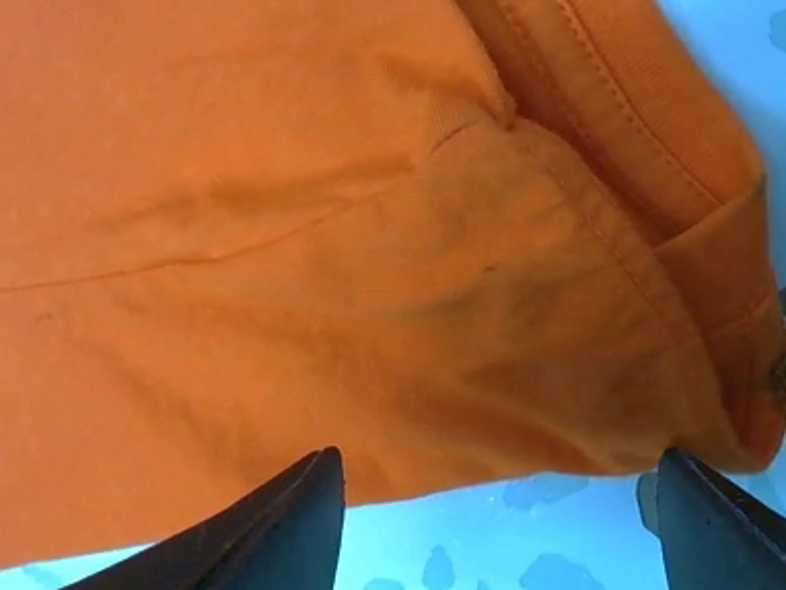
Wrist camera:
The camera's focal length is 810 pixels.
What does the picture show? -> A rumpled orange garment lies on a light blue surface with darker blue spots, with two dark gripper fingers at the bottom edge.
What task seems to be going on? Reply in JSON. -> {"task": "handling a garment, possibly to fold or flatten it"}
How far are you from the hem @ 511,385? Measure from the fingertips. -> 21 mm.
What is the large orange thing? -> It is a piece of fabric clothing, possibly a T-shirt.
